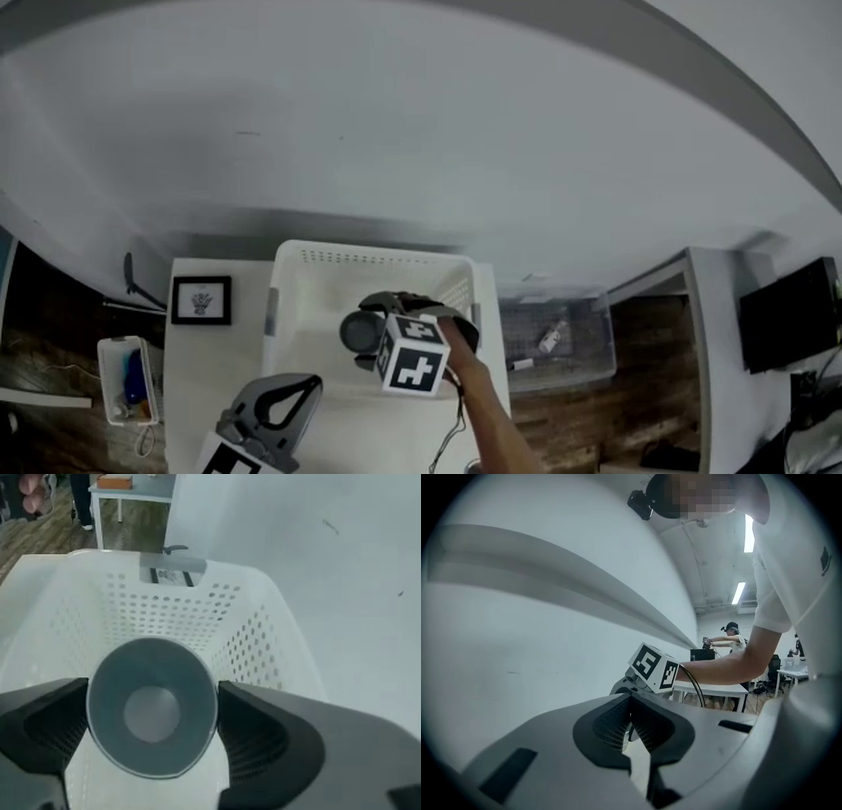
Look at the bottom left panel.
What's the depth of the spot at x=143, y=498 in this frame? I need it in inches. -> 34.9 inches.
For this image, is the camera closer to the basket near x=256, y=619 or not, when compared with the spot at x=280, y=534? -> Yes.
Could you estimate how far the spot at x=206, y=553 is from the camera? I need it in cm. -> 93.1 centimeters.
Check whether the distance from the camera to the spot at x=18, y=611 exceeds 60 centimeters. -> No.
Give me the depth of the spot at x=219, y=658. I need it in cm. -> 35.6 centimeters.
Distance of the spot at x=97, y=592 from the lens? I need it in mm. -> 190 millimeters.
